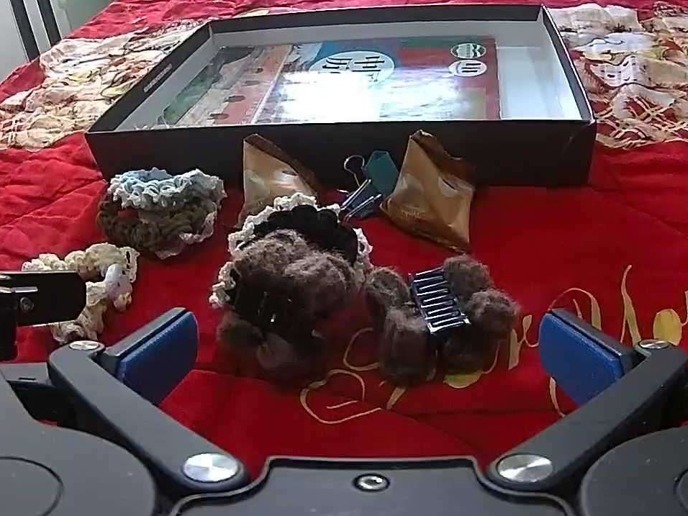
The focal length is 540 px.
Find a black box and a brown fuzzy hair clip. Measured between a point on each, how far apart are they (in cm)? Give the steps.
Black box: at (527, 132), depth ≈ 27.4 cm
Brown fuzzy hair clip: at (443, 318), depth ≈ 19.2 cm
Gap across the image ≈ 9.4 cm
Depth gap = 27.4 - 19.2 = 8.2 cm
Total distance = √(gap across the image² + depth gap²) = √(9.4² + 8.2²) = 12.5 cm
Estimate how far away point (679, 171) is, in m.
0.286
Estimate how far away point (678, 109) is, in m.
0.345
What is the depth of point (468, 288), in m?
0.204
